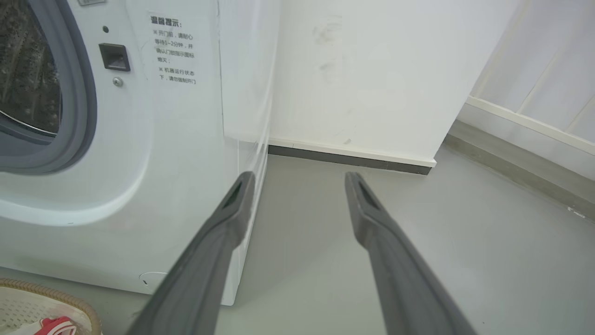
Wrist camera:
* **shallower of the spot at pixel (x=48, y=216) and the spot at pixel (x=163, y=45):** spot at pixel (x=163, y=45)
* **the spot at pixel (x=417, y=45) depth (m):** 0.70
* **lens-to-spot at pixel (x=237, y=191) distance (m):** 0.10
* **the spot at pixel (x=194, y=11) camera range (m):** 0.16
